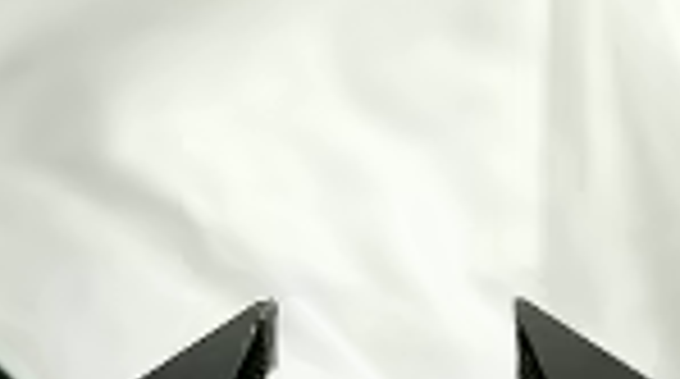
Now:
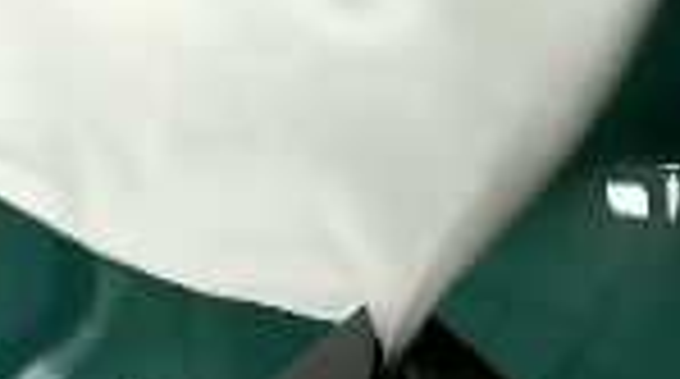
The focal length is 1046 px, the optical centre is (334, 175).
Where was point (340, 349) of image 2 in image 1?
on the gripper
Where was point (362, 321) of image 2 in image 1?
on the gripper
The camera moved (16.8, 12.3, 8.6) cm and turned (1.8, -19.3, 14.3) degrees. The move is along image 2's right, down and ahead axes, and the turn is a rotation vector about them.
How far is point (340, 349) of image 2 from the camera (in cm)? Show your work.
Same point in image 1: it moves with the camera, so can't triangulate
Depth ~ 14.6 cm
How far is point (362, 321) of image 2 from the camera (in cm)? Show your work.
Same point in image 1: it moves with the camera, so can't triangulate
Depth ~ 15.7 cm
